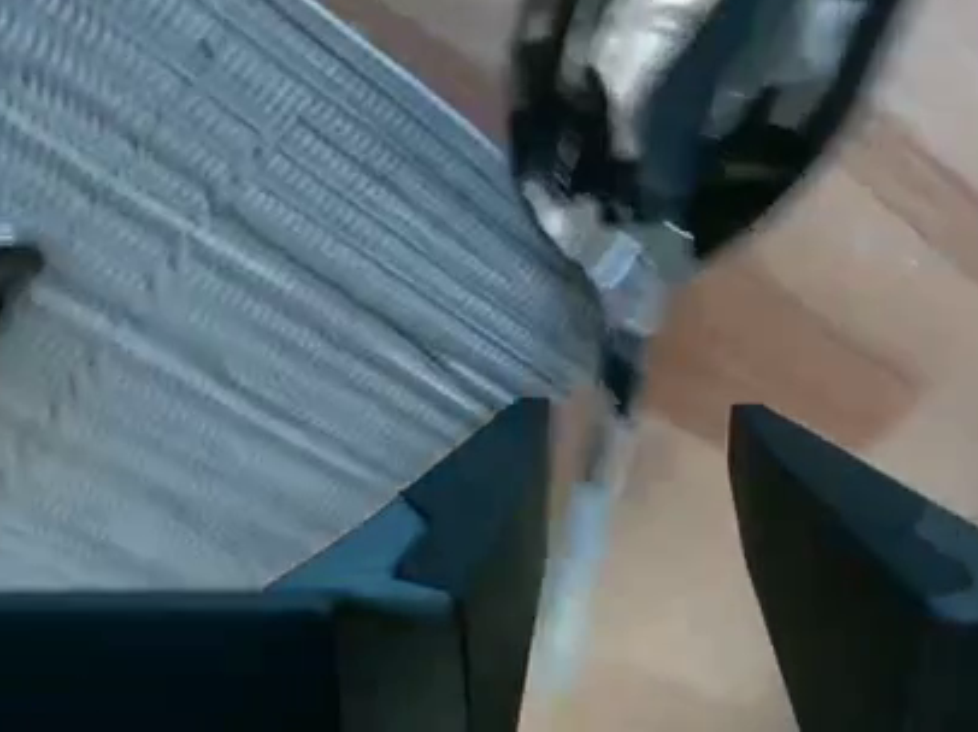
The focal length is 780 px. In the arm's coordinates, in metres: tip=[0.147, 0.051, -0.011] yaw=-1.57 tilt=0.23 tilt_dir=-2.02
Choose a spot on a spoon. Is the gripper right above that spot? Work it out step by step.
Spoon: at (704, 10)
Spot straight below the gripper: (629, 401)
Offset right in the image ≈ 0.002 m
Offset up in the image ≈ 0.057 m
Image right, in the arm's axes = (cos(yaw), sin(yaw)) = (cos(-1.57), sin(-1.57)) = (0.001, -1.000)
Image up, in the arm's axes = (-sin(yaw), cos(yaw)) = (1.000, 0.001)
Move = offset right × image right + offset up × image up = 0.002 × (0.001, -1.000) + 0.057 × (1.000, 0.001) = (0.057, -0.002) m
Target = tip + move = (0.147, 0.051) + (0.057, -0.002) = (0.204, 0.049) m
Distance to move = √(0.057² + (-0.002)²) = 0.057 m
Lined up (within 0.02 m)? 0.057 ≥ 0.02, so no
